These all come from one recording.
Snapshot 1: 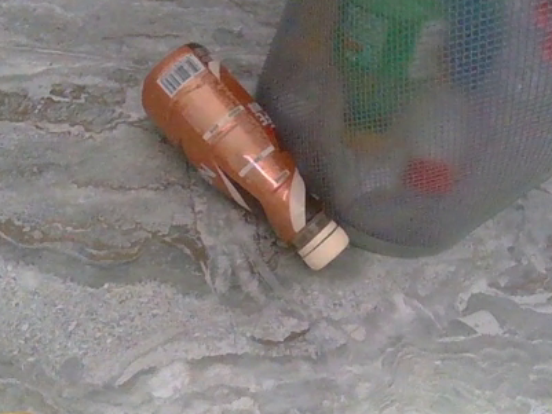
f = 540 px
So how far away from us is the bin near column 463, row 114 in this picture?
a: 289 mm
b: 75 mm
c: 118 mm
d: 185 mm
a
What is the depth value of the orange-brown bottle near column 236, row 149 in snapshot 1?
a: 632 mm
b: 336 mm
b
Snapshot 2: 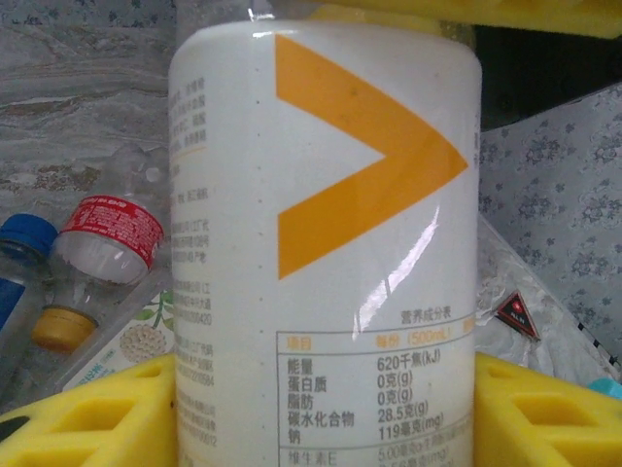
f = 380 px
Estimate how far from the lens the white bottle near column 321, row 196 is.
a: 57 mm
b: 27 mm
a
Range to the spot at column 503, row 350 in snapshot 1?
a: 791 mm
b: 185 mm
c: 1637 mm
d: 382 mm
d
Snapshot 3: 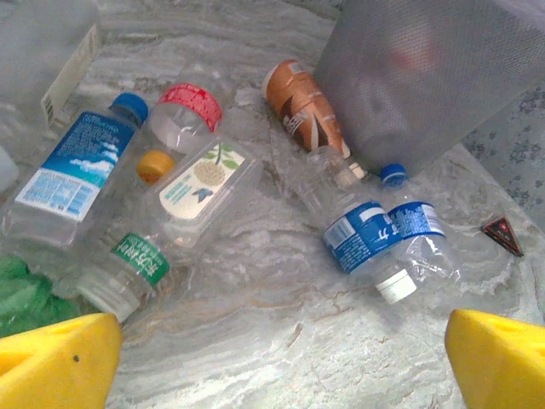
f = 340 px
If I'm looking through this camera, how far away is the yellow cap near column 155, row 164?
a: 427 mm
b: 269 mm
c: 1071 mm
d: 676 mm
b
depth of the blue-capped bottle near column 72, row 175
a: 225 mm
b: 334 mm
a
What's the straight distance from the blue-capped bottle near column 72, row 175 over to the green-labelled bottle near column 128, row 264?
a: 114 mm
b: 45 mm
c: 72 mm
c
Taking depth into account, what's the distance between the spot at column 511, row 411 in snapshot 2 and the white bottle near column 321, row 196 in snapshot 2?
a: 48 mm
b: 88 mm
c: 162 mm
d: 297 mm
a
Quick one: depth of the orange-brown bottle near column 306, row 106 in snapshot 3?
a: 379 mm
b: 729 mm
a
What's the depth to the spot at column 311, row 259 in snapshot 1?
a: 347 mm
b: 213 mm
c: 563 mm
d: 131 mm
a
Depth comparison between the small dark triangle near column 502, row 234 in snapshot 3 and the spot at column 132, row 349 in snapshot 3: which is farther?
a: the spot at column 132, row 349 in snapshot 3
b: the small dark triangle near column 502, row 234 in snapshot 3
b
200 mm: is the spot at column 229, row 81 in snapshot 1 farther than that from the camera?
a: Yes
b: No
a
